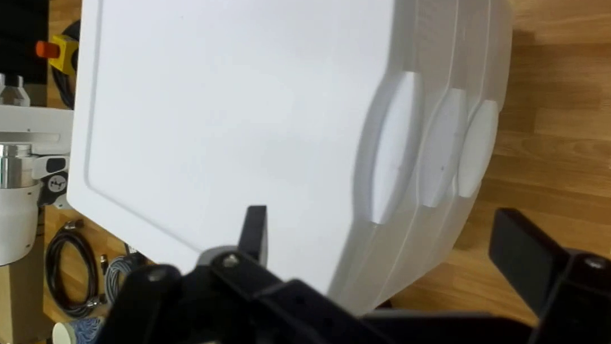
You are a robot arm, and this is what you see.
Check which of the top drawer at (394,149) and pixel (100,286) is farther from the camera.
Pixel (100,286)
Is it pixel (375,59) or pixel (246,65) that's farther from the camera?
Pixel (246,65)
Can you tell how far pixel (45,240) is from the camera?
Around 122.1 centimeters
